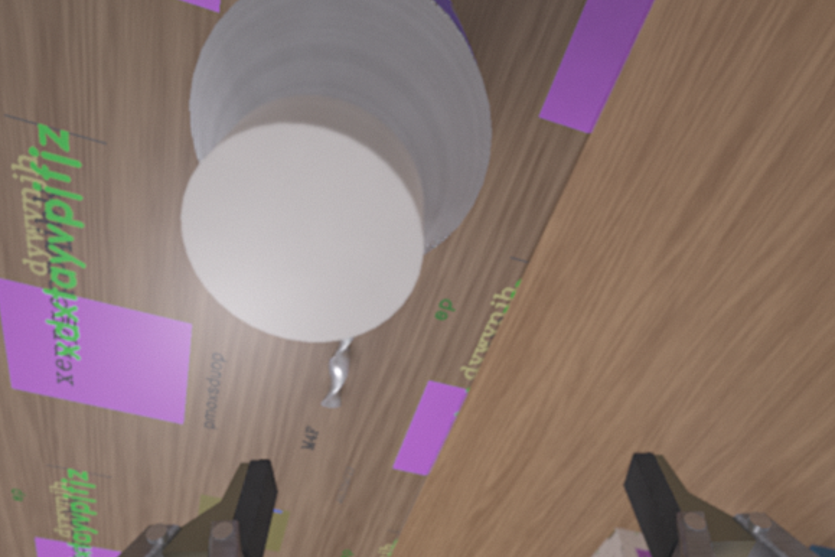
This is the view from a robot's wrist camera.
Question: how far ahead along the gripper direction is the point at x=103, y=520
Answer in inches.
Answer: 4.0 in from the fingertips.

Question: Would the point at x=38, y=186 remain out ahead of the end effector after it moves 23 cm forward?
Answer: No.

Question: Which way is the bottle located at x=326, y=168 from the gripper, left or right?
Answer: My answer: left.

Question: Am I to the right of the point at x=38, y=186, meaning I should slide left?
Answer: Yes.

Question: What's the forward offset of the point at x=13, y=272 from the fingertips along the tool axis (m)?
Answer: It's 0.099 m.

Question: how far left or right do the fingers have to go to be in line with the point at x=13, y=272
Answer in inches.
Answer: 6.7 in left to line up with the point at x=13, y=272.

